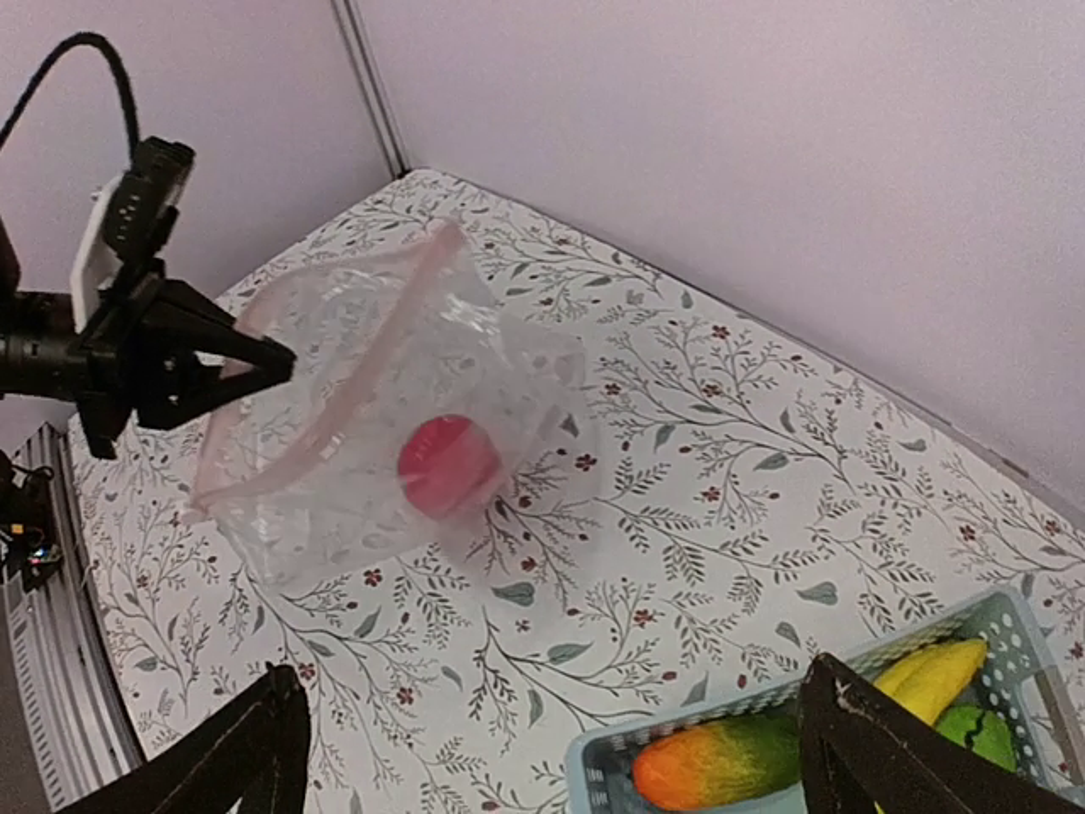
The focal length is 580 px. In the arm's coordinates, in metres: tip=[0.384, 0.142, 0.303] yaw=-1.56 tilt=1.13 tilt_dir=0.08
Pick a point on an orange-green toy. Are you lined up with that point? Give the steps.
Orange-green toy: at (728, 760)
Going straight down, the gripper lands at: (616, 766)
Gap right in the image ~ 0.062 m
Gap up in the image ~ -0.004 m
Image right, in the arm's axes = (cos(yaw), sin(yaw)) = (cos(-1.56), sin(-1.56)) = (0.011, -1.000)
Image up, in the arm's axes = (-sin(yaw), cos(yaw)) = (1.000, 0.011)
Move = gap right * image right + gap up * image up = 0.062 * (0.011, -1.000) + (-0.004) * (1.000, 0.011) = (-0.003, -0.062) m
Target = tip + move = (0.384, 0.142) + (-0.003, -0.062) = (0.381, 0.080) m
Length of the move = sqrt((-0.003)**2 + (-0.062)**2) = 0.062 m
Lined up (within 0.02 m)? 0.062 >= 0.02, so no
